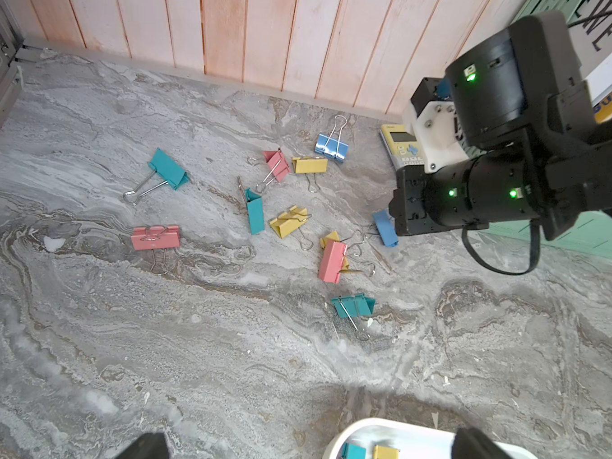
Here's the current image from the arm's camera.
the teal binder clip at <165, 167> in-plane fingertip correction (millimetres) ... left by 192, up by 18
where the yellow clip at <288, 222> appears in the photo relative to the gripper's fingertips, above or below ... above
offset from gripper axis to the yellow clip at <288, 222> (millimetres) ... left by 28, down by 43
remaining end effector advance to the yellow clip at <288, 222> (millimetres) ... 327
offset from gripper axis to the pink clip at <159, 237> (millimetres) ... left by 177, down by 42
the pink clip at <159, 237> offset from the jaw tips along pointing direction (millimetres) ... 273
